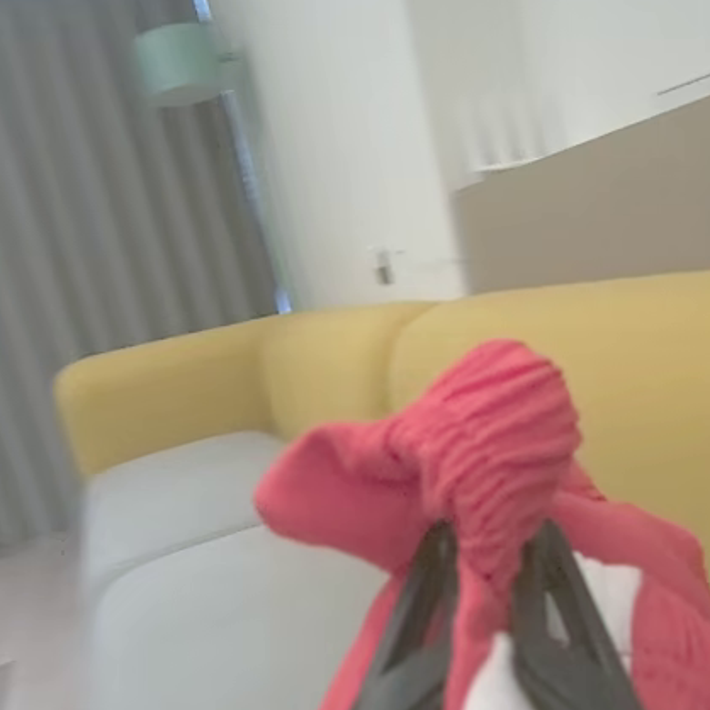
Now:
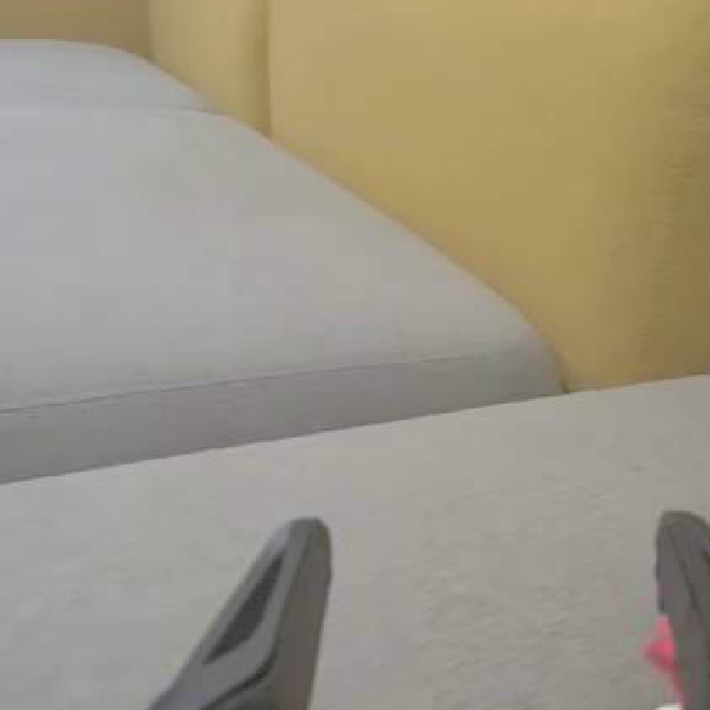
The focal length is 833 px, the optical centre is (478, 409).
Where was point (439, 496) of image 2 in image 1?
out of view
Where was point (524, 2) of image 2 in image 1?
[669, 414]
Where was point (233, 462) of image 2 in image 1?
out of view
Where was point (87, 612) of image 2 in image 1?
out of view
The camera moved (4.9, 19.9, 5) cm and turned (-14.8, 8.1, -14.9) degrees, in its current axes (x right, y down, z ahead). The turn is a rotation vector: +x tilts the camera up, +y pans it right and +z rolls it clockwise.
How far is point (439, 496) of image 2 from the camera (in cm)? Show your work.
In image 1: out of view, so can't triangulate
Estimated depth ≈ 36.3 cm
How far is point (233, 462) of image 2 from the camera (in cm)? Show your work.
In image 1: out of view, so can't triangulate
Estimated depth ≈ 38.0 cm
